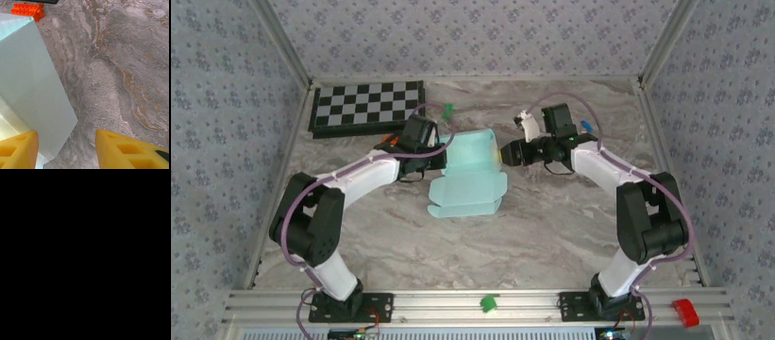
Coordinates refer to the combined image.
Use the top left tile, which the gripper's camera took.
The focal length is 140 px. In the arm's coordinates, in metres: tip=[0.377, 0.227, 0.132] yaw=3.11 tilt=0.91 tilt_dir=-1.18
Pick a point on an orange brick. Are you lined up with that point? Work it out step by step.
Orange brick: pixel (27, 9)
Spot straight below the gripper: (105, 136)
Gap right in the picture ≈ -0.145 m
Gap up in the picture ≈ 0.287 m
Picture right, in the arm's axes = (cos(yaw), sin(yaw)) = (cos(3.11), sin(3.11)) = (-1.000, 0.032)
Picture up, in the arm's axes = (-sin(yaw), cos(yaw)) = (-0.032, -1.000)
Move = gap right * picture right + gap up * picture up = -0.145 * (-1.000, 0.032) + 0.287 * (-0.032, -1.000) = (0.136, -0.292) m
Target = tip + move = (0.377, 0.227) + (0.136, -0.292) = (0.513, -0.065) m
Distance to move = sqrt(0.136^2 + (-0.292)^2) = 0.322 m
Lined up (within 0.02 m)? 0.322 >= 0.02, so no
